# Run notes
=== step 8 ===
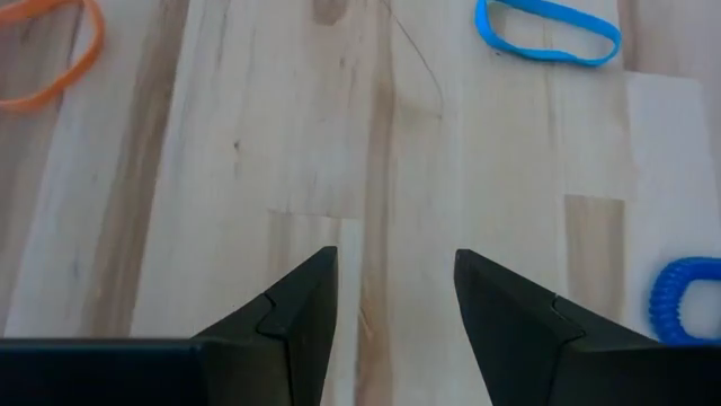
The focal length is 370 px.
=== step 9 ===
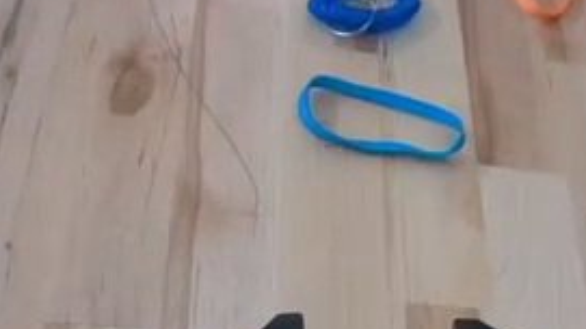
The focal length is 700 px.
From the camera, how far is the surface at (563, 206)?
313mm

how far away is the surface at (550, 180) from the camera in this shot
319mm

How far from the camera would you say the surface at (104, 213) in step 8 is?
147mm

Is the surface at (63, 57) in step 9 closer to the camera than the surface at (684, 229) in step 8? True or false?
false

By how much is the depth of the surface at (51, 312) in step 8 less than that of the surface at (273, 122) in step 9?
173mm

